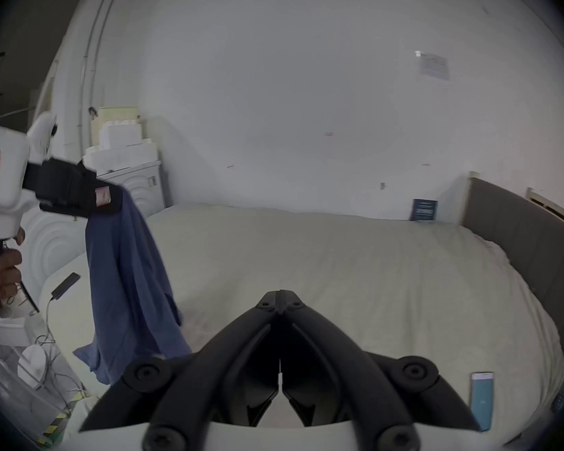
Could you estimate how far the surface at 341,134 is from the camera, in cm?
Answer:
98.6 cm
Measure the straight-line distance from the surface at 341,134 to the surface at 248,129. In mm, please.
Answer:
575 mm
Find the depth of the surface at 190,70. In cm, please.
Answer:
101.6 cm
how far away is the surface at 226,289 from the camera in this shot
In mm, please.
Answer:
536 mm
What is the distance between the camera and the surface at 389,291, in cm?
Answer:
49.4 cm
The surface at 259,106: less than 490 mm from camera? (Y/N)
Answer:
N
